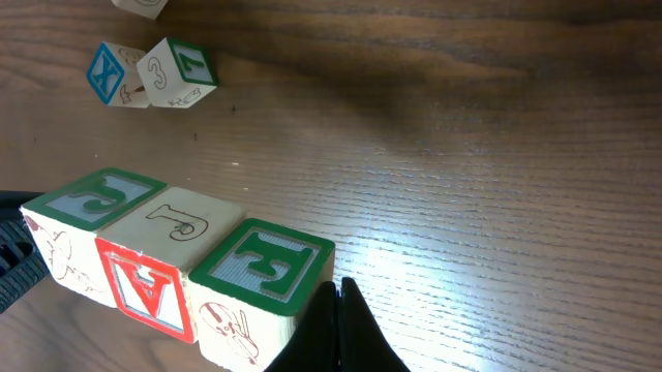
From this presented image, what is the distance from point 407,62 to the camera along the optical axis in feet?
0.548

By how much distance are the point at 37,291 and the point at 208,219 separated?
380mm

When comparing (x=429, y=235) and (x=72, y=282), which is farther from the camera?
(x=429, y=235)

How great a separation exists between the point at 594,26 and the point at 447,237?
0.358 ft

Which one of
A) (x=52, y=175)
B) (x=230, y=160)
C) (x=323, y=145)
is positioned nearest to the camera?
(x=323, y=145)

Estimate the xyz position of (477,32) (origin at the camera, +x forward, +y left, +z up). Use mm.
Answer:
(153, -69, 70)

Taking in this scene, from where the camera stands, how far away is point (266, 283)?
0.278 ft

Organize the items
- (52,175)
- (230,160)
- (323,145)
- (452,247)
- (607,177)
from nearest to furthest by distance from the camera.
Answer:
(607,177)
(452,247)
(323,145)
(230,160)
(52,175)

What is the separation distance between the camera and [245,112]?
21.0cm

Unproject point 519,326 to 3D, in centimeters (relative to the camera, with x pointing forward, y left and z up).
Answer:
(16.3, -9.4, -7.0)

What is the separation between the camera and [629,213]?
14.0 centimetres

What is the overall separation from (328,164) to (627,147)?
13.5 cm

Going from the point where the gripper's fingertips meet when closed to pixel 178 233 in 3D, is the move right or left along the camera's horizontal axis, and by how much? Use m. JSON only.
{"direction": "left", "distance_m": 0.042}

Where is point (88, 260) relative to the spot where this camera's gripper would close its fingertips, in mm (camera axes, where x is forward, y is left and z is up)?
(1, 69, 13)

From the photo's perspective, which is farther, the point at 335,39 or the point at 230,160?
the point at 230,160

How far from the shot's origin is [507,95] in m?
0.152

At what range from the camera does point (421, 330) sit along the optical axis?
184 mm

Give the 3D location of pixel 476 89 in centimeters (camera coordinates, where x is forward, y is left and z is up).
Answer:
(15.6, -7.0, 4.5)

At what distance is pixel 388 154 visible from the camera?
0.583 ft

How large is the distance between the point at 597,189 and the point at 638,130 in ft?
0.090

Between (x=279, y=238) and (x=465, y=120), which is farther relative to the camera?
(x=465, y=120)

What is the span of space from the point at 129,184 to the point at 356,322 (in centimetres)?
8.9

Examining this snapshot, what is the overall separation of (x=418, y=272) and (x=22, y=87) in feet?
1.242

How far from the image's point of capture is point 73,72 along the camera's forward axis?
10.77 inches

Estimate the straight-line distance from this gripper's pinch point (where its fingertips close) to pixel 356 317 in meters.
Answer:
0.027

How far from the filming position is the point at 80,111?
0.911 feet

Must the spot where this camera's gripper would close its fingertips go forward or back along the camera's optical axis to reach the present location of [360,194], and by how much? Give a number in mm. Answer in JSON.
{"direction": "forward", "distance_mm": 92}
